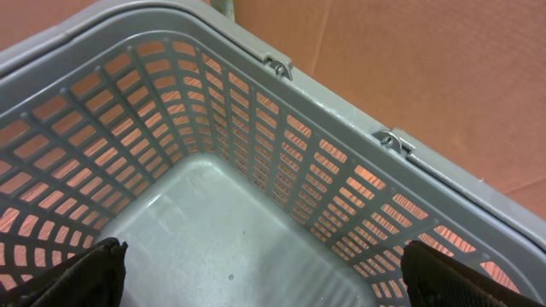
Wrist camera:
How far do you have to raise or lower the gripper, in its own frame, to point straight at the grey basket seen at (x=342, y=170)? 0.045 metres down.
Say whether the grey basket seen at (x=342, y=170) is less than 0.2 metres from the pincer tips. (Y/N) Y.
